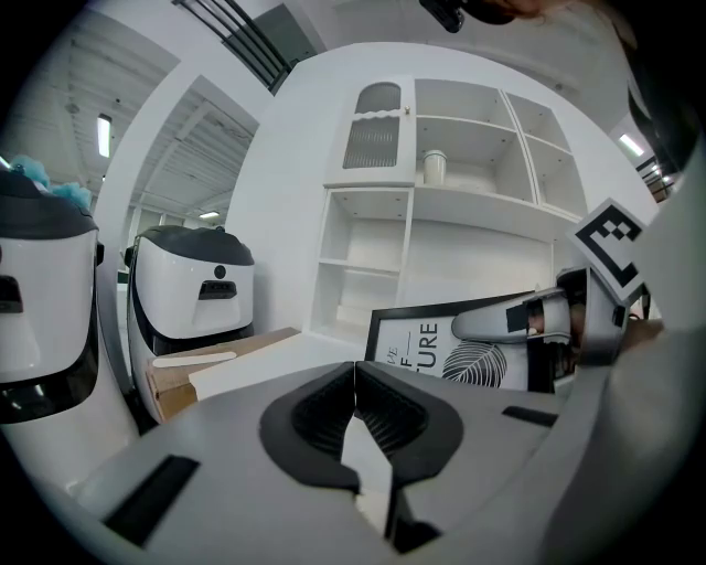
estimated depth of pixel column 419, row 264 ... 66.0 centimeters
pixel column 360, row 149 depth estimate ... 47.4 centimeters
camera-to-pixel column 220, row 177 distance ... 225.6 centimeters
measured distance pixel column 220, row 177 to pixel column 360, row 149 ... 336.1 centimeters
